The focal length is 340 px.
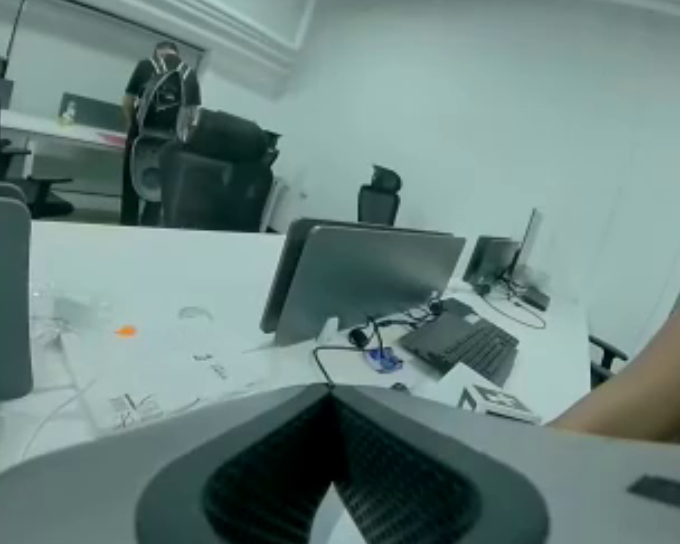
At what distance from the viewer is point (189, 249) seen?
3.051 ft

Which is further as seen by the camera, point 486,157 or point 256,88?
point 256,88

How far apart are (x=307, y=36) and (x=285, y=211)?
214.9 cm

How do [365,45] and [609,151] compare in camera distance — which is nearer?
[609,151]

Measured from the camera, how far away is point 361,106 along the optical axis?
3.070 meters

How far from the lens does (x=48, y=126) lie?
75.38 inches

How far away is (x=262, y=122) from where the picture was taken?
12.272ft

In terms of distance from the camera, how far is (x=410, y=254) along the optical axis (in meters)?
0.860

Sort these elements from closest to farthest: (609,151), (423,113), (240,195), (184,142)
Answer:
(184,142)
(240,195)
(609,151)
(423,113)

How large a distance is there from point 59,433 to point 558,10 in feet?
11.148

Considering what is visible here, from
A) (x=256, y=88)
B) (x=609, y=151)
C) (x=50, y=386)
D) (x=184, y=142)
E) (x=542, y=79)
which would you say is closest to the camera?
(x=50, y=386)

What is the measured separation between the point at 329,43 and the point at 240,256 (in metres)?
3.337

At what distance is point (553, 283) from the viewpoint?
2195mm

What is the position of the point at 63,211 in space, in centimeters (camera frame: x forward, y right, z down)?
(158.5, -158.2, -30.0)

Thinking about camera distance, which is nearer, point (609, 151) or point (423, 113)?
point (609, 151)

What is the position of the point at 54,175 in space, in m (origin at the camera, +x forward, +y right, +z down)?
(2.481, -2.657, -0.814)

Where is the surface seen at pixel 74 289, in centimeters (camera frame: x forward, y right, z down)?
(53.1, -48.6, 4.7)

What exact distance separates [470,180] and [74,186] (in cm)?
361.6

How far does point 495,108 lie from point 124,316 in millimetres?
2764

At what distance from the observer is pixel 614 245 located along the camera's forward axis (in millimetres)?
1931

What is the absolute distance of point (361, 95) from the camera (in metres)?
3.059

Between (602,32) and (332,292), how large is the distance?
2845 mm

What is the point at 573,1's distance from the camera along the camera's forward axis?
1.815m
